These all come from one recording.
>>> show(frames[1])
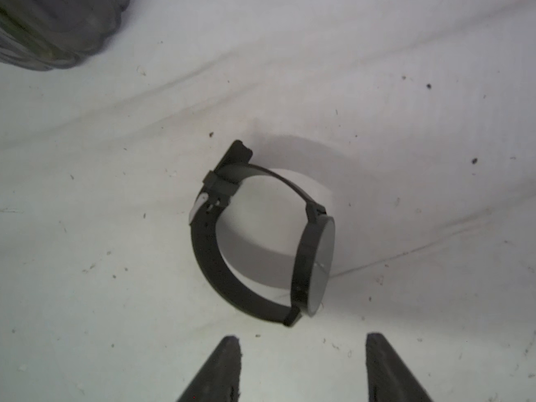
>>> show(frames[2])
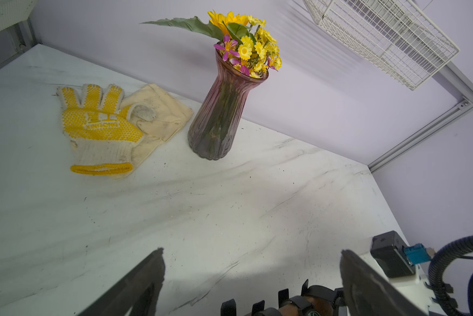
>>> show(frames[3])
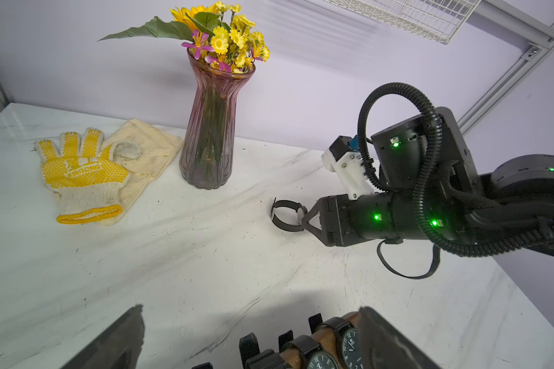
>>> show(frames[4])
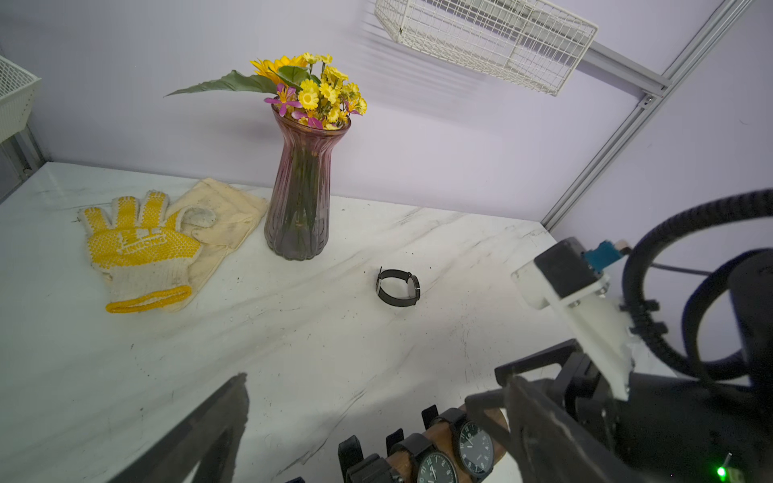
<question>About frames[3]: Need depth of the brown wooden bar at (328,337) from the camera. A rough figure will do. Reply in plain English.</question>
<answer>It's about 9 in away.</answer>
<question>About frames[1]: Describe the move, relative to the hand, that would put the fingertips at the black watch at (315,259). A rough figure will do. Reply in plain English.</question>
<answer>Move 0 in to the right, 1 in up and 1 in forward.</answer>
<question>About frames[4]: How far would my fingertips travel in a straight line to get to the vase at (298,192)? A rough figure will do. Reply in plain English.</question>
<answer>It's 13 in.</answer>
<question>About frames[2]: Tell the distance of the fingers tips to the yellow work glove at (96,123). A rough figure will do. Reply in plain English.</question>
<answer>15 in.</answer>
